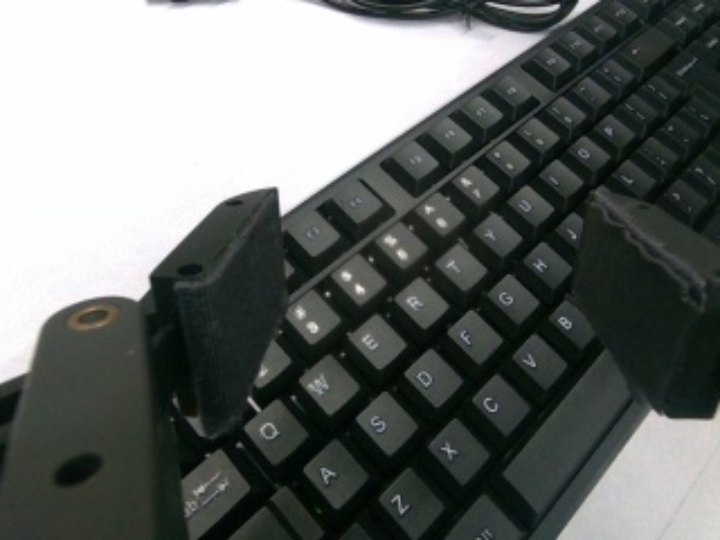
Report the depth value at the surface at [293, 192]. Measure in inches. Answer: 7.6 inches
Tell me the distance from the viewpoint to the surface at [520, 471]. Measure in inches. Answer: 5.2 inches
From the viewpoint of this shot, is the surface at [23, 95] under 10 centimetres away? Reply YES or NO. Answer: NO
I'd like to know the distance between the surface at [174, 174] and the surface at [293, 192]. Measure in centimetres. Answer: 4.7 centimetres
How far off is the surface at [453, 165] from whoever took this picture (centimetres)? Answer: 18.0 centimetres
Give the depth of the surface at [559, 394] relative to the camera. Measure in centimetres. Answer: 14.6 centimetres
